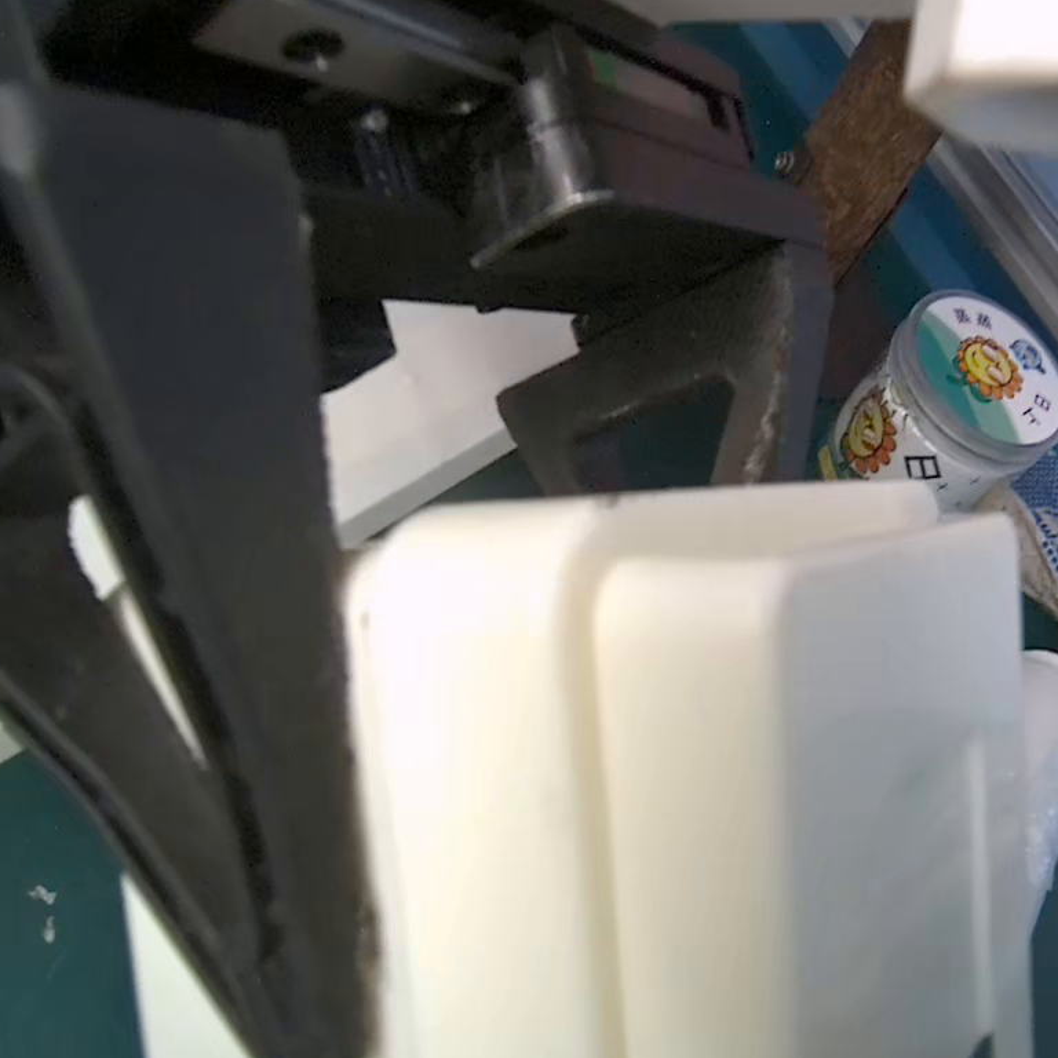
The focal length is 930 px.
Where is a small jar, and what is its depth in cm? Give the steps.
Position in the image: (951, 419)
Endpoints: (877, 365), (1021, 469)
Apparent size = √((1021 - 877)² + (469 - 365)²) = 178 px
Actual size ≈ 7.5 cm
Distance from the camera = focal length · actual size / apparent size = 930 · 7.5 / 178 = 39.2 cm
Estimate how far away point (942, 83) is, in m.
0.083
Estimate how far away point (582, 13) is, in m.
0.110
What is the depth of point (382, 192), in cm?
11.1
